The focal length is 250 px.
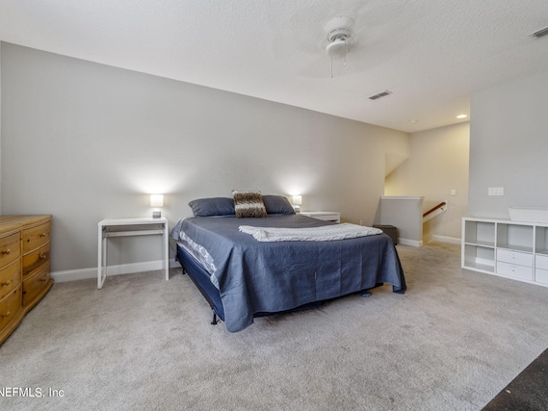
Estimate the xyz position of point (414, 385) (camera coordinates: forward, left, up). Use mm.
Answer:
(1300, -718, -924)

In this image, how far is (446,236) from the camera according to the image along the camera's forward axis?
5.32 metres

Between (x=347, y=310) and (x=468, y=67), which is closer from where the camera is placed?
(x=347, y=310)

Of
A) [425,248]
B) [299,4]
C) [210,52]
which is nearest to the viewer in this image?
[299,4]

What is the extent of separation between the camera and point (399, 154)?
228 inches

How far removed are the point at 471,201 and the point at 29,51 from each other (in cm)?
576

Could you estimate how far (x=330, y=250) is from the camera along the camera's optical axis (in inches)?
78.3

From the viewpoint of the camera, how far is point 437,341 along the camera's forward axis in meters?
1.69

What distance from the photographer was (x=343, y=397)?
1.21 meters

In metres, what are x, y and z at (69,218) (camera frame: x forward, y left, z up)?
(2.72, 2.31, -0.15)

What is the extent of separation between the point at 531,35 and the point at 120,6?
3589 millimetres

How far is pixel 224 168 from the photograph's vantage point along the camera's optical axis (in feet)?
11.9

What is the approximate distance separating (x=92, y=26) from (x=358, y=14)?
7.61 feet

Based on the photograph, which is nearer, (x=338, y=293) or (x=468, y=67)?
(x=338, y=293)

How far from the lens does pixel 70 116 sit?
106 inches

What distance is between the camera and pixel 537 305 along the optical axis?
7.47 ft

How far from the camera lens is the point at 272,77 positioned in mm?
3159

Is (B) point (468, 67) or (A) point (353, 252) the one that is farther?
(B) point (468, 67)

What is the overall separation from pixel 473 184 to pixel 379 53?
2425 mm

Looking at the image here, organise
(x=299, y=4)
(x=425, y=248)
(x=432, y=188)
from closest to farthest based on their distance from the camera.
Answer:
(x=299, y=4) < (x=425, y=248) < (x=432, y=188)

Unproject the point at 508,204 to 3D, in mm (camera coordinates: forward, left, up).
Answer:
(3345, -3053, 13)

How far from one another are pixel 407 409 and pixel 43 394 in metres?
1.73

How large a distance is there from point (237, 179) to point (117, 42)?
2.05 metres
